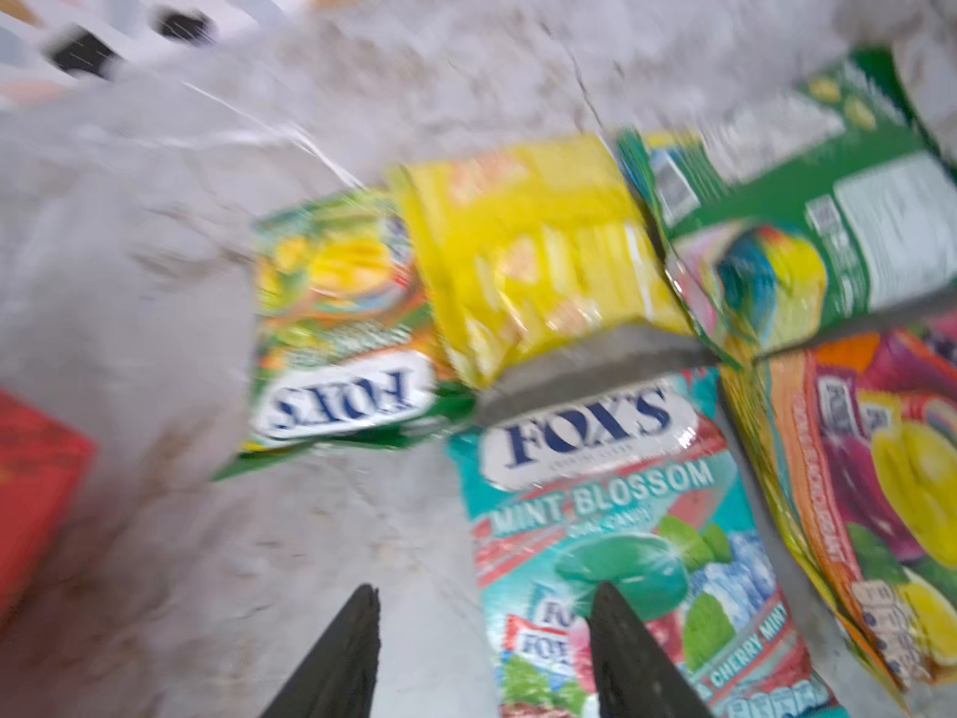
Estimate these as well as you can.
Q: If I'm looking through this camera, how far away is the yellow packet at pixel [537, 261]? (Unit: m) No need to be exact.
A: Approx. 0.20 m.
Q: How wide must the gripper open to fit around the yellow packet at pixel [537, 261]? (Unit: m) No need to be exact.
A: Approx. 0.11 m.
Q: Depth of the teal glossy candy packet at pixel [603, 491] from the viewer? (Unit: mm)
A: Approx. 181 mm.
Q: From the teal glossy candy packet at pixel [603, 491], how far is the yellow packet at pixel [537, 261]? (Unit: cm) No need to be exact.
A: Approx. 10 cm.
